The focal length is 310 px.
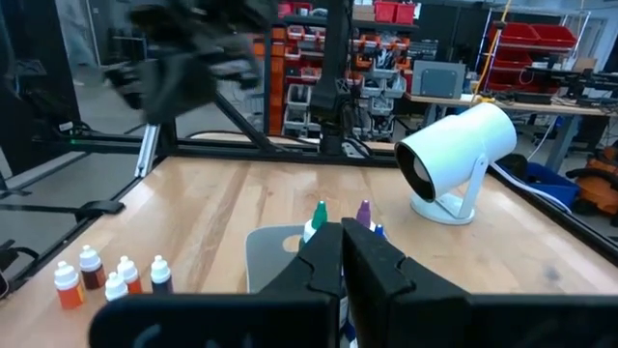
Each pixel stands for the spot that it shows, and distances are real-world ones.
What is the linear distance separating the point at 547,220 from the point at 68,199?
2474 mm

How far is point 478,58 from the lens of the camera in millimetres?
3665

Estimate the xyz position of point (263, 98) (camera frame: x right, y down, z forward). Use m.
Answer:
(-0.380, -0.620, 2.506)

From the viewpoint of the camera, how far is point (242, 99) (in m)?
2.634

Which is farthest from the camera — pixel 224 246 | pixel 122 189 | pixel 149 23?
pixel 122 189

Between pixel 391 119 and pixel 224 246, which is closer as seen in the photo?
pixel 224 246

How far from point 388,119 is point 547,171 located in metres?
1.353

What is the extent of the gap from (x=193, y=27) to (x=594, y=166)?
2957 mm

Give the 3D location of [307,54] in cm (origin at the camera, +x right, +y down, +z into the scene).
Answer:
(-2.0, -83.5, 215.5)

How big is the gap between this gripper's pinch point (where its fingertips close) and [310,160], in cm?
57.7

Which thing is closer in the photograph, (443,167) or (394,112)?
(443,167)

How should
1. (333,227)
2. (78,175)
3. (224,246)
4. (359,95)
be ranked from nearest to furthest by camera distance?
(333,227)
(224,246)
(359,95)
(78,175)

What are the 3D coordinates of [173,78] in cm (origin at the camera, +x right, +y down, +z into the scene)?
(-13.9, -9.8, 31.4)

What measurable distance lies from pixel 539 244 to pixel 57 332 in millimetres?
596

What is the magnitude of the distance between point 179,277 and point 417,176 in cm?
38.0

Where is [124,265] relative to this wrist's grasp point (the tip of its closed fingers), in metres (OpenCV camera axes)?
(-0.192, 0.069, 0.192)

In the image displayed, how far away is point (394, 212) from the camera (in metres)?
0.516

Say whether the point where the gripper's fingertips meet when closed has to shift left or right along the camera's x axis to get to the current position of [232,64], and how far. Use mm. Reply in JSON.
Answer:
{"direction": "left", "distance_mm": 94}

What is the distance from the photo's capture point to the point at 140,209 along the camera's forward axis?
474 mm

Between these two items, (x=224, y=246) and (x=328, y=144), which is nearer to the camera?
(x=224, y=246)

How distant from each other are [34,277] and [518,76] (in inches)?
176.73

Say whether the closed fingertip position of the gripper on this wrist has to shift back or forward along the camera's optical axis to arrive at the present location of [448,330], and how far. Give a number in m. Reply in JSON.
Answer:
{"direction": "back", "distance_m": 0.070}

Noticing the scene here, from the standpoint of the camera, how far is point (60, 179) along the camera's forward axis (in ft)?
7.407

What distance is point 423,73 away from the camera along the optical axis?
2094 mm

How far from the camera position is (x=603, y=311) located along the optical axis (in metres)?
0.035

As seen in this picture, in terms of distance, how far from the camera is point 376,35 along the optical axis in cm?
205.6

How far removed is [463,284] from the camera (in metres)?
0.368
